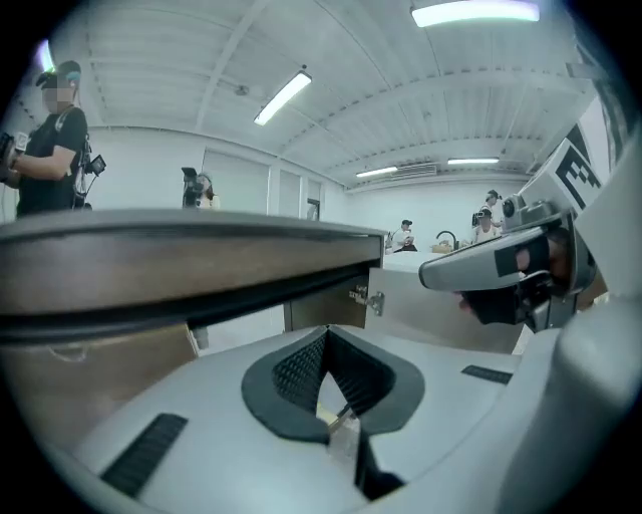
between pixel (205, 231) and pixel (261, 186) which is further from camera
Tell me briefly.
Pixel (261, 186) is further away.

What's the spatial distance between pixel (261, 186) and pixel (351, 178)? In meters, please. Tell me briefly.
~3.17m

please estimate depth for pixel (421, 174)
In meters, please. Tell me briefly.
Somewhere near 3.47m.

Can you estimate how far pixel (205, 231) is from pixel (227, 127)? In meters, please. Tell me briefly.
Around 3.65m, point to point.

How far from pixel (421, 174) is pixel (333, 201)? In meters, please. Tell me briefly.
My estimate is 2.92m.

